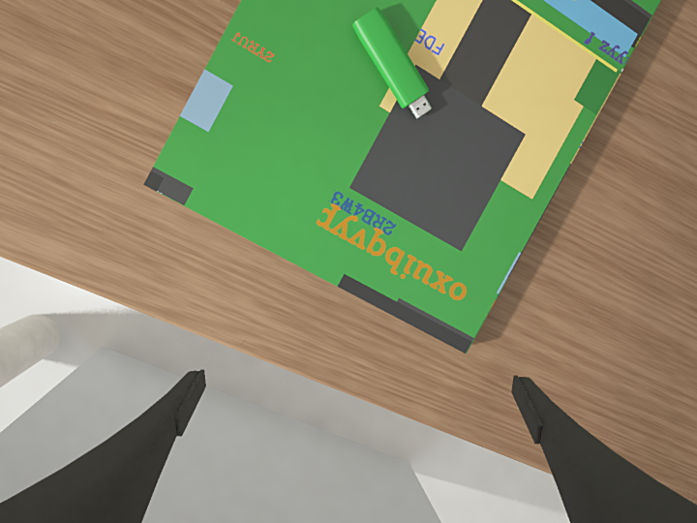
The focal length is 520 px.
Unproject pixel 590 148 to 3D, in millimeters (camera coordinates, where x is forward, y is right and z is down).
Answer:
(258, 121, -56)

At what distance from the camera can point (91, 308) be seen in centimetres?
105.5

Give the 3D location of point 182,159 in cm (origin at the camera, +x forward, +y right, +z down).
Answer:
(21.9, -7.0, -4.3)

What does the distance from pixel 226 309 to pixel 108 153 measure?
8.6cm

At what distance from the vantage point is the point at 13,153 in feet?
0.721

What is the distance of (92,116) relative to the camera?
223 mm

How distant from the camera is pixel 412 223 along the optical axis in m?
0.237

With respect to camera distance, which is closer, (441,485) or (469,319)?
(469,319)

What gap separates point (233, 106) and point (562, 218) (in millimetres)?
168

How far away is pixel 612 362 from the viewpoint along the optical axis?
0.273 metres

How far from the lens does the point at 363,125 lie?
0.229 m

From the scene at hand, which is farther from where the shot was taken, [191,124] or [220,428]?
[220,428]

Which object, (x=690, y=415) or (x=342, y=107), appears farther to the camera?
(x=690, y=415)

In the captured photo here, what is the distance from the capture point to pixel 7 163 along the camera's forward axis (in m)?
0.220

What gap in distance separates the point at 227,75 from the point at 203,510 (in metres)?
0.644

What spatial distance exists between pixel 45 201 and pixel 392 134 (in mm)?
155

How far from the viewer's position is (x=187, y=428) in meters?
0.890
